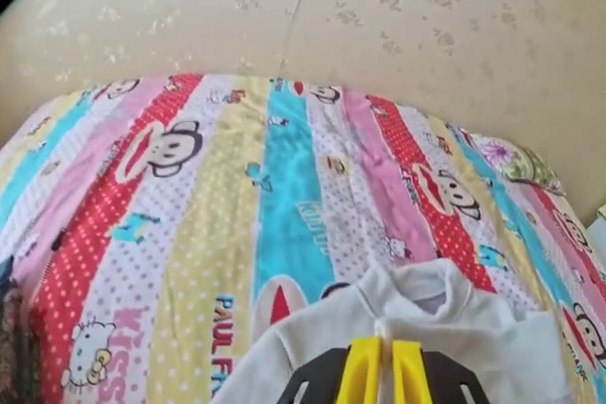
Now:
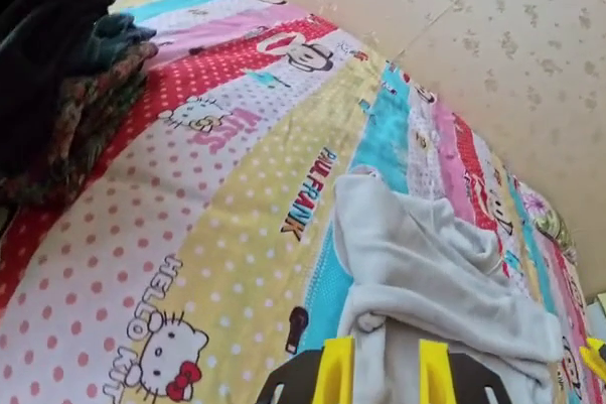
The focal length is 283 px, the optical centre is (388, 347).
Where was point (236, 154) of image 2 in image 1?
[137, 388]
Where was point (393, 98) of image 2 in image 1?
[285, 131]
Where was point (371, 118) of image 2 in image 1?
[266, 184]
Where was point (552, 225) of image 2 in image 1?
[523, 168]
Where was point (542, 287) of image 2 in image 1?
[533, 258]
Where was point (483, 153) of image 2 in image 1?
[418, 125]
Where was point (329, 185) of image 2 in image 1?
[238, 353]
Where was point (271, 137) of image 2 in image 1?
[158, 332]
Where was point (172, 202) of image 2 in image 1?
out of view
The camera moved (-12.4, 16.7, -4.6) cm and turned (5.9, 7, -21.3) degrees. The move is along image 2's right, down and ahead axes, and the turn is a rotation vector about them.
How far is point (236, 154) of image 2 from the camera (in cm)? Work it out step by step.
Same point in image 1: (137, 388)
Lens distortion: too large to triangulate
Depth by eye ≈ 23.7 cm
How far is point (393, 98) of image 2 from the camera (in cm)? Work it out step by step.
Same point in image 1: (285, 131)
Lens distortion: too large to triangulate
Depth by eye ≈ 59.9 cm
